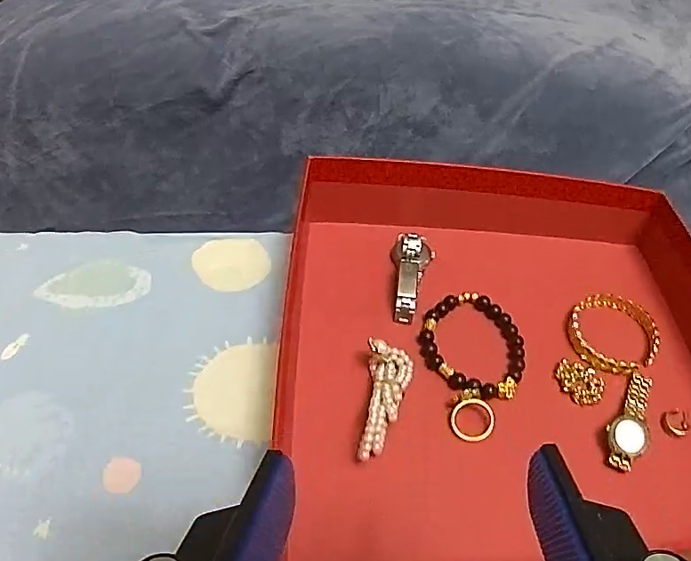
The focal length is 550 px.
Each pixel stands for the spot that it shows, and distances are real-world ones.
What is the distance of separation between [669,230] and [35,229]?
0.856m

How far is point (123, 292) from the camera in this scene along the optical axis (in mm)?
302

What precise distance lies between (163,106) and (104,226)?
0.709 ft

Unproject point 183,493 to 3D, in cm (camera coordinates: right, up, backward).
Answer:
(-7.2, -9.0, -21.8)

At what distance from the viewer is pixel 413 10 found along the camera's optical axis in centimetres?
69.8

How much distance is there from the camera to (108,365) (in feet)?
0.869

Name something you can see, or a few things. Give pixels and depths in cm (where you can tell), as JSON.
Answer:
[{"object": "gold ring", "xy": [470, 420]}, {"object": "dark bead bracelet", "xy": [472, 341]}, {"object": "gold chain bracelet", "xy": [614, 327]}, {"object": "silver watch", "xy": [409, 273], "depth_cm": 30.7}, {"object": "gold watch", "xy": [628, 436], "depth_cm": 23.4}, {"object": "small gold hoop earring", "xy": [677, 423]}]

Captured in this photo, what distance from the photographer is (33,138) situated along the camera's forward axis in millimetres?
707

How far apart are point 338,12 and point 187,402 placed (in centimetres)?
60.7

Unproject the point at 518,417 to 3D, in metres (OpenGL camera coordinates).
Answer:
(0.084, -0.067, -0.254)

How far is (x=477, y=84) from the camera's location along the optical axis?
26.77 inches

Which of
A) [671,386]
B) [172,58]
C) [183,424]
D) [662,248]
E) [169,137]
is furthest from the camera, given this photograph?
[169,137]

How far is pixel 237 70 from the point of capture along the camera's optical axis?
0.679m

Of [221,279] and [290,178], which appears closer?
[221,279]

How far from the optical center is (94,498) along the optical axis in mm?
212

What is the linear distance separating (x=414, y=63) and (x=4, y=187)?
0.641 meters

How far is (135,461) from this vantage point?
22.8 centimetres

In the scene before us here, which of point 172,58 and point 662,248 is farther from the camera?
point 172,58
